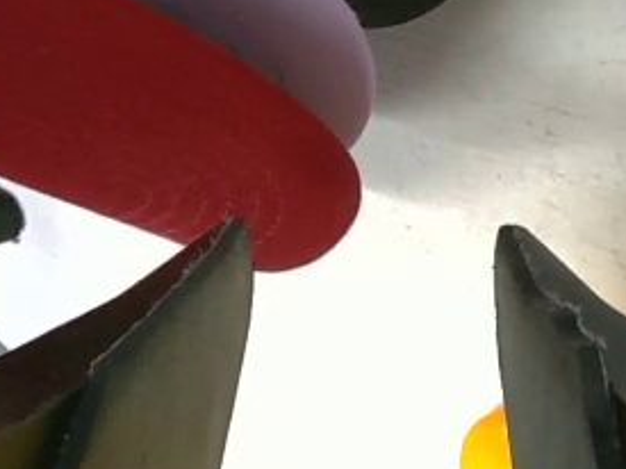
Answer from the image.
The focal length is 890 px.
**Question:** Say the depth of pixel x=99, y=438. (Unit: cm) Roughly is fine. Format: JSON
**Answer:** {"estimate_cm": 8}

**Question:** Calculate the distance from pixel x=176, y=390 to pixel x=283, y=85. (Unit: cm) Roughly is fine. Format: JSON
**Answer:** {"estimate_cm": 7}

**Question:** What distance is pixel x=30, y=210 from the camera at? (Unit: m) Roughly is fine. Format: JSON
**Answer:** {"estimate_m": 0.56}

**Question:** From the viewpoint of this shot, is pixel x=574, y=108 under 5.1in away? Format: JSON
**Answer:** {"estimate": false}

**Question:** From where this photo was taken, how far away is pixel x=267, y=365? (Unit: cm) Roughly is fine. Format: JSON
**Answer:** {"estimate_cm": 39}

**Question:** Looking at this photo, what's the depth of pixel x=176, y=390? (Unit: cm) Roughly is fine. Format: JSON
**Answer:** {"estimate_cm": 11}

